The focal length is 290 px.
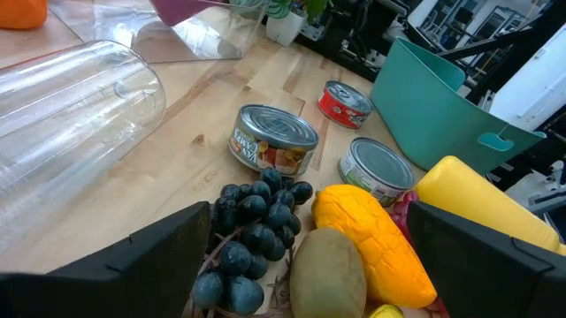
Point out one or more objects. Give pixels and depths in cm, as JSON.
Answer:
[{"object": "kiwi", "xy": [329, 273], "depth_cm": 17.4}, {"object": "mango", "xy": [371, 238], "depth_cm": 21.1}]

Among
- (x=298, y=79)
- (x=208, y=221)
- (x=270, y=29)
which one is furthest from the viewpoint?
(x=270, y=29)

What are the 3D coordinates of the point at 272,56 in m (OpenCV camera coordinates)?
(-0.024, -0.198, 0.533)

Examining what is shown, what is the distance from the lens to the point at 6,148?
0.15 metres

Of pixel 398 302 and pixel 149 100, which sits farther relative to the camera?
pixel 149 100

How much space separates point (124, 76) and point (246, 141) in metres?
0.10

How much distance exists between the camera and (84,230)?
0.568 feet

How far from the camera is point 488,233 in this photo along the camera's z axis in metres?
0.08

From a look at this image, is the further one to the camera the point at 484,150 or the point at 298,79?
the point at 298,79

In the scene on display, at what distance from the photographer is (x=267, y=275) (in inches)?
7.90

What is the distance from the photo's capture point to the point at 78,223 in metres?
0.17

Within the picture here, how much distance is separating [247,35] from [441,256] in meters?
0.44

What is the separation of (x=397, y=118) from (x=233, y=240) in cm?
39.8

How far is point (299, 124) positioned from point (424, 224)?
21.2 centimetres

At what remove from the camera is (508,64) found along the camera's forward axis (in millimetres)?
625

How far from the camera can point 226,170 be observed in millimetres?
263

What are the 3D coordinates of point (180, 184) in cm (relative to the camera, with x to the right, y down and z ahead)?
(-8.4, 1.8, 22.9)

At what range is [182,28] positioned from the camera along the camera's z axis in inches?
17.80
